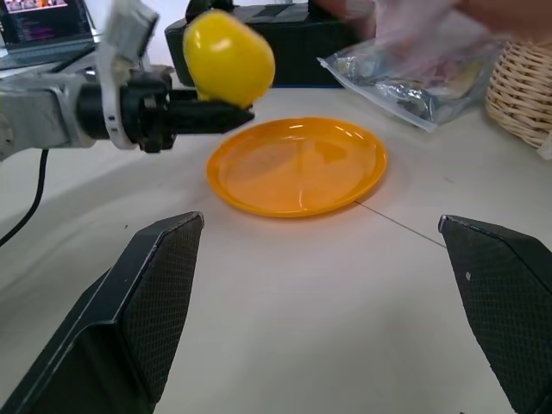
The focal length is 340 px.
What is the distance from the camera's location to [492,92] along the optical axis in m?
0.416

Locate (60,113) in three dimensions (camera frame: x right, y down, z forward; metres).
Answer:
(-0.178, -0.079, 0.286)

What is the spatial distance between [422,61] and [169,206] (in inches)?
15.94

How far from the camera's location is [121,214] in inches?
14.20

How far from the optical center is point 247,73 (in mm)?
288

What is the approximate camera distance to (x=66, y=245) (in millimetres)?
327

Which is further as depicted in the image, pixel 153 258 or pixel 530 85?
pixel 530 85

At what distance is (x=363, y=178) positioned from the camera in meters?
0.350

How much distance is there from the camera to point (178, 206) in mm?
364

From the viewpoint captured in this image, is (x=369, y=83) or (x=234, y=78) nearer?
(x=234, y=78)

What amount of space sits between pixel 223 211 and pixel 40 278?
173 millimetres

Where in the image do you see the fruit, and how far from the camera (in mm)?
(229,59), 276 mm

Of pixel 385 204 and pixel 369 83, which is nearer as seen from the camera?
pixel 385 204

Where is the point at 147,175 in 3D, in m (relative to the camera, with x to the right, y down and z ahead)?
(-0.154, -0.039, 0.422)

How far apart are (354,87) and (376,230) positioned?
0.283 metres

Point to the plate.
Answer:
(298, 164)

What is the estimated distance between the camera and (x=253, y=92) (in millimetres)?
303

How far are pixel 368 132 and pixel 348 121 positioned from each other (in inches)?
2.86

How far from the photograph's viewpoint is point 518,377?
0.069 meters
